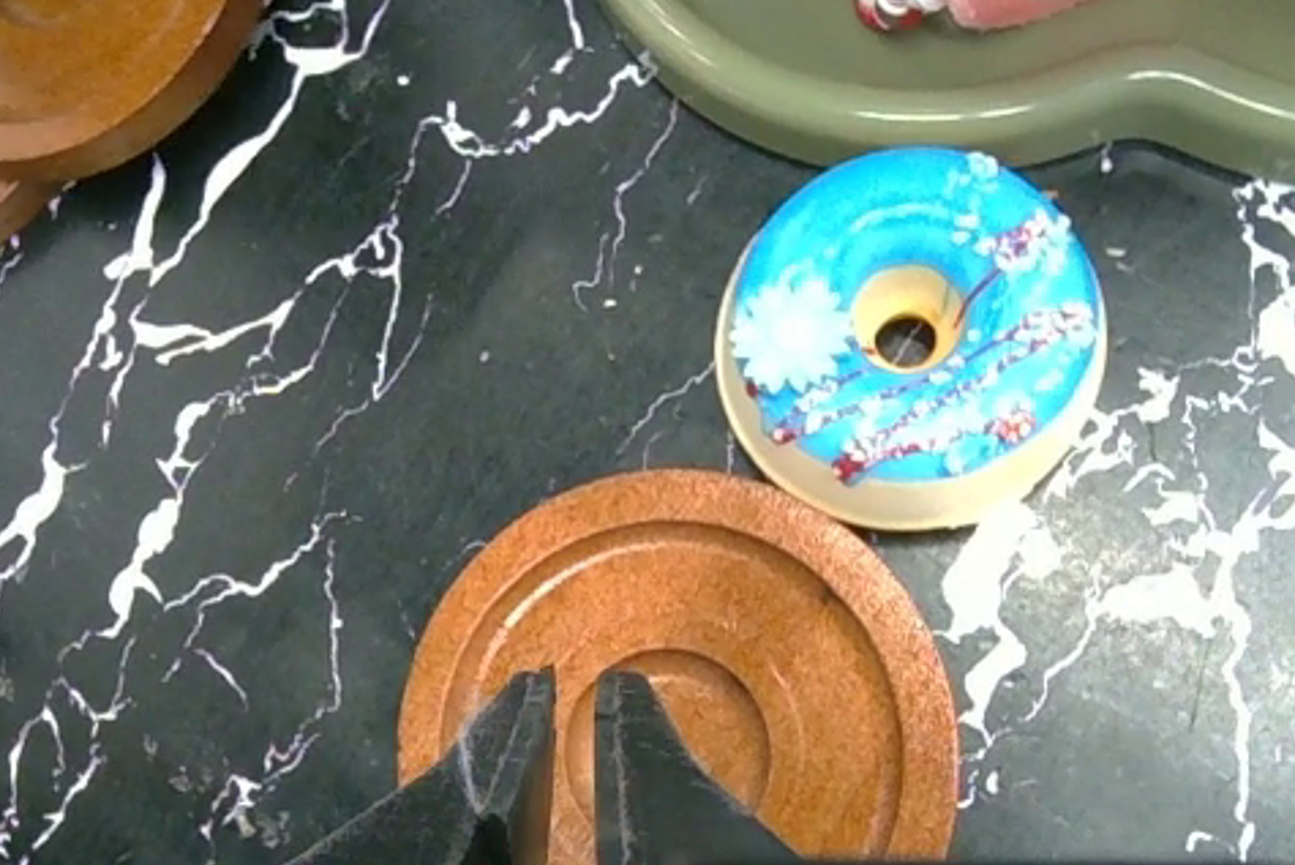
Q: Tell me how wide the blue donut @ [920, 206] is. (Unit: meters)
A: 0.060 meters.
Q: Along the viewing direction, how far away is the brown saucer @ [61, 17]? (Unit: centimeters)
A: 28.3 centimeters.
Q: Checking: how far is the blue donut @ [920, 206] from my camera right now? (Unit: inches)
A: 8.1 inches.
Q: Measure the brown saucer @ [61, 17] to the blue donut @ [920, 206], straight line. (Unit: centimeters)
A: 21.5 centimeters.
